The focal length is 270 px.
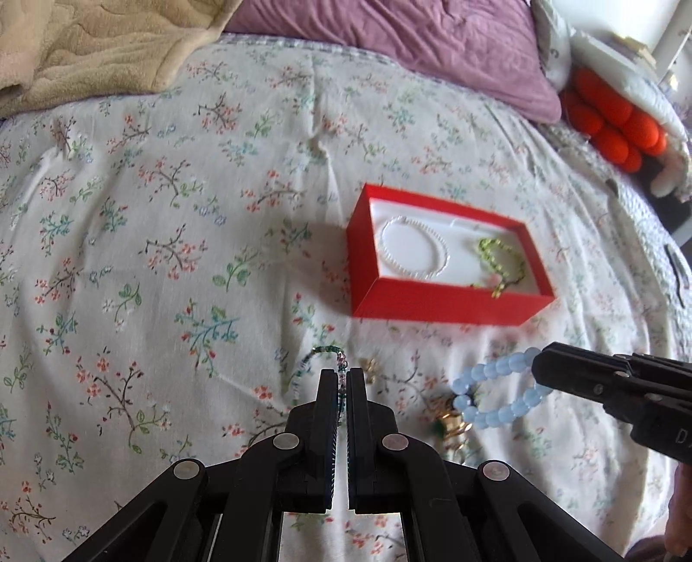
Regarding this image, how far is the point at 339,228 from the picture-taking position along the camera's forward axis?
0.291m

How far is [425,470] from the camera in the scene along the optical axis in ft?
0.219

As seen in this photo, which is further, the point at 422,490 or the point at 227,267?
the point at 227,267

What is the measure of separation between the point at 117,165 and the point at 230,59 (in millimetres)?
220

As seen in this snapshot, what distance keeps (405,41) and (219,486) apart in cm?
70.4

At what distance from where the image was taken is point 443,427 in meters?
0.219

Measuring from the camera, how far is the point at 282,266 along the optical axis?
0.243 metres

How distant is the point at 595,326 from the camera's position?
0.325m

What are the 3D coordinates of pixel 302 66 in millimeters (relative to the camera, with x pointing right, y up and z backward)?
(-61, 310, -357)

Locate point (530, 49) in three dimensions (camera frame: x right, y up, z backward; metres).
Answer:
(0.469, 0.618, -0.531)

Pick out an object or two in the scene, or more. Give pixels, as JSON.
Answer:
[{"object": "thin bead chain", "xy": [311, 361]}, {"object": "blue bracelet", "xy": [498, 389]}]

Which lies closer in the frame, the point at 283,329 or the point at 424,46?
the point at 283,329

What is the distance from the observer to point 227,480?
0.067 m

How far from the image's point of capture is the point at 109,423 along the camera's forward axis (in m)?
0.153

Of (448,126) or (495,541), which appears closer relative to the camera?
(495,541)

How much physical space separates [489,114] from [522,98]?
24.5 centimetres

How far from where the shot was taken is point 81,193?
24.5 cm

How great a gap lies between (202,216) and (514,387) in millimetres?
319
